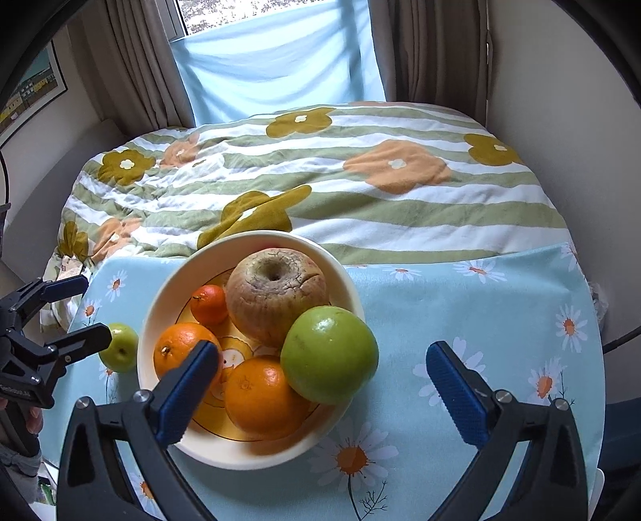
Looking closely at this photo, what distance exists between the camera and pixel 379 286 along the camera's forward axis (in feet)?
0.703

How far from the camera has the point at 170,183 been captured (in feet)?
2.589

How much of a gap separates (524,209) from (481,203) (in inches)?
4.69

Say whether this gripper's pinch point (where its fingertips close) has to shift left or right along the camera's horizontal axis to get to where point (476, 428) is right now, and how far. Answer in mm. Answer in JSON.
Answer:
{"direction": "right", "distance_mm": 51}

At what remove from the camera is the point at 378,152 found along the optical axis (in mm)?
643

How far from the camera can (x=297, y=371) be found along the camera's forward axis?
0.373 feet

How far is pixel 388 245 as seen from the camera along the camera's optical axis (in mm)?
472

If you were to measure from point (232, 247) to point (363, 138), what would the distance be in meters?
0.665

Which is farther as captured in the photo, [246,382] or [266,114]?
[266,114]

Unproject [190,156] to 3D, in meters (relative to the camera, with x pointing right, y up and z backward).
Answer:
(-0.562, 0.506, -0.864)

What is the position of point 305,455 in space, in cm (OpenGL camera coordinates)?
(-1.1, -13.3, -14.5)

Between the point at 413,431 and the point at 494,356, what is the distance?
91mm

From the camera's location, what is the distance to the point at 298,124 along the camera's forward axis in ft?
2.634

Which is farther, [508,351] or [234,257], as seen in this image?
[234,257]

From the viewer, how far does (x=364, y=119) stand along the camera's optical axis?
0.760 meters

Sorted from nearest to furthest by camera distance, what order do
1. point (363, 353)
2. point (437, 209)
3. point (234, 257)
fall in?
1. point (363, 353)
2. point (234, 257)
3. point (437, 209)

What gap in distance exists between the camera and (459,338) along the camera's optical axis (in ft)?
0.572

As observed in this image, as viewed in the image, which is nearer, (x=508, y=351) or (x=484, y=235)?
(x=508, y=351)

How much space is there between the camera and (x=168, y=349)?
0.146 meters

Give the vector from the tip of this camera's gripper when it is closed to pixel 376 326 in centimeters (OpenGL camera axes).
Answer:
(4.4, -0.7, -6.4)

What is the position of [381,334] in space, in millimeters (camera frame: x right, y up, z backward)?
(49, -49, -189)

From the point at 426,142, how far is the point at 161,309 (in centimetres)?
80.2

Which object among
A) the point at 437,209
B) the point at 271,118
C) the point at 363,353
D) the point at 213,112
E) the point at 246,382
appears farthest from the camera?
the point at 213,112

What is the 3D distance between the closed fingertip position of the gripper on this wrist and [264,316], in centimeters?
3.8

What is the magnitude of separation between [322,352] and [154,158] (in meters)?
1.307

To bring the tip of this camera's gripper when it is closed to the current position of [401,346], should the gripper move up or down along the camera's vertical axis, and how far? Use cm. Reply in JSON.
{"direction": "down", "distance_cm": 2.1}

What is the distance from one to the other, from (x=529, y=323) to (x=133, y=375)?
1.339ft
